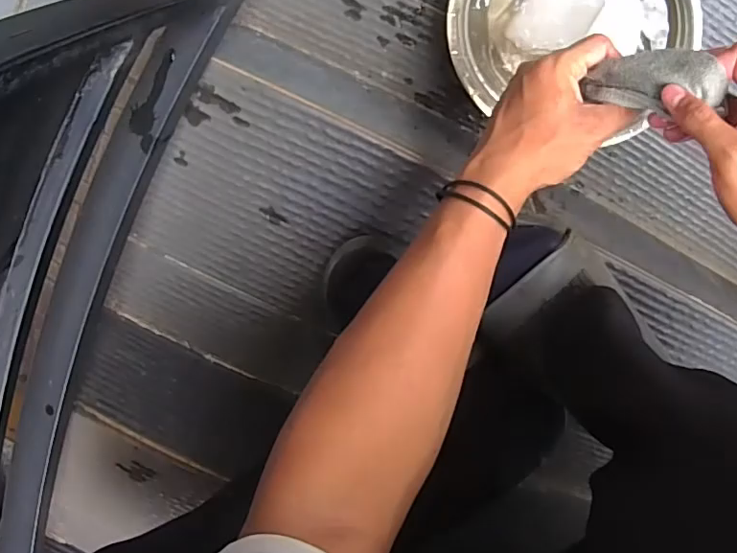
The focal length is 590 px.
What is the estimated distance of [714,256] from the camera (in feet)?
2.074

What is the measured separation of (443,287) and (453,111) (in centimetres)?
33.3

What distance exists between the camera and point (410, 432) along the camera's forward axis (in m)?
0.310

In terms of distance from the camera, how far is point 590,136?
1.099ft

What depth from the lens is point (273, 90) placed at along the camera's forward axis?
18.12 inches

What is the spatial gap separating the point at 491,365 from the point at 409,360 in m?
0.179

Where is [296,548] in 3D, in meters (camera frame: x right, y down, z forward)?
(-0.039, 0.131, 0.265)

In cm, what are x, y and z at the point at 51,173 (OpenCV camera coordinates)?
(-17.5, -5.3, 28.6)

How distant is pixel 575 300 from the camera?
17.08 inches

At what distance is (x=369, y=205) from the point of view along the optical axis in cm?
50.0

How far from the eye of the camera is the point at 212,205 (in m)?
0.521

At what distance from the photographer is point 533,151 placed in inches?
13.25

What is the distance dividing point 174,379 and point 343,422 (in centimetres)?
33.3

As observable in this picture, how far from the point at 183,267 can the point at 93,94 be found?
29.7cm

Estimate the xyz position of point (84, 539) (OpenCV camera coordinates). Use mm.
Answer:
(-366, 324, 626)

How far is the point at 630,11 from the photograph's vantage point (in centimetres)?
48.5
